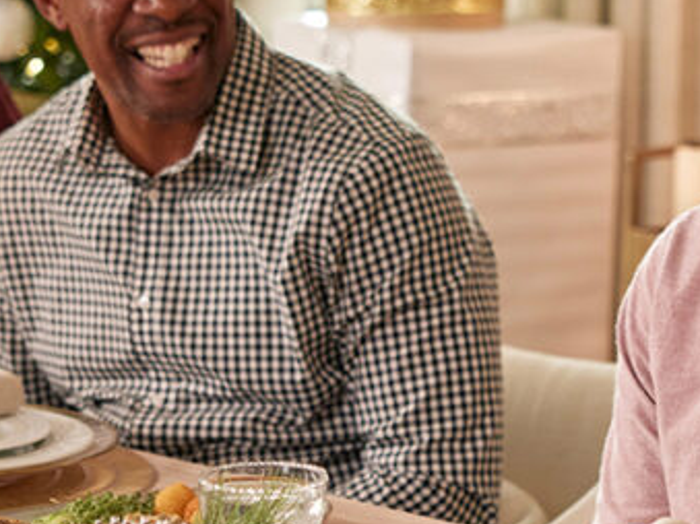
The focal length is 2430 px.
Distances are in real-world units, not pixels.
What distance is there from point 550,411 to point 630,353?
25.3 inches

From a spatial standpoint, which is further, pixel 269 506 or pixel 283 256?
pixel 283 256

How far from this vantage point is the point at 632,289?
236 centimetres

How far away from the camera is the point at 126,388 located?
3.03m

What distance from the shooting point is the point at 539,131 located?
580 centimetres

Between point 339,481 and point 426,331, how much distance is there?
0.69 feet

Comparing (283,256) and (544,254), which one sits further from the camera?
(544,254)

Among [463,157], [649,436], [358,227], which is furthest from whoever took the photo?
[463,157]

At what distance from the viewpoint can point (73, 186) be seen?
122 inches

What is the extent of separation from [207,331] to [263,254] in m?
0.12

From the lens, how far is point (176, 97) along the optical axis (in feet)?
9.72

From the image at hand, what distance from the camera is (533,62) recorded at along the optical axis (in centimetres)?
576

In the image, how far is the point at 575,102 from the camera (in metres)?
5.86

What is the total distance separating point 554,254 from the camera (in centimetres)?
588

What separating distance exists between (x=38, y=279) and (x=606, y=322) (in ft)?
10.2

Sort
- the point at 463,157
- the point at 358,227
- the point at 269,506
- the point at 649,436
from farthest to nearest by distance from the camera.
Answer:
the point at 463,157, the point at 358,227, the point at 649,436, the point at 269,506

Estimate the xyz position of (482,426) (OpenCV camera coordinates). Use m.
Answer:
(0.15, 0.19, 2.81)

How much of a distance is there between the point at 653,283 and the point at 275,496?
1.76ft

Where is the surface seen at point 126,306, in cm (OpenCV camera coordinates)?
(-27, 5, 302)

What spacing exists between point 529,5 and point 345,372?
3.42 metres

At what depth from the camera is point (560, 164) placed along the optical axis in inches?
231

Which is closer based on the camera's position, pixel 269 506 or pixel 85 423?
pixel 269 506

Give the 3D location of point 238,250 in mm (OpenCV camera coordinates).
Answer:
(-132, -14, 2924)
